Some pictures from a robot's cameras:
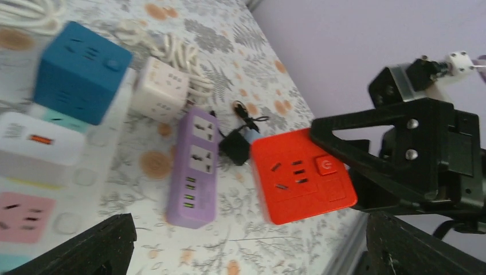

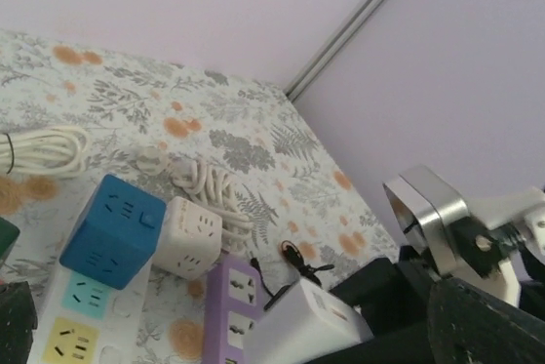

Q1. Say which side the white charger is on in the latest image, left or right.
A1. left

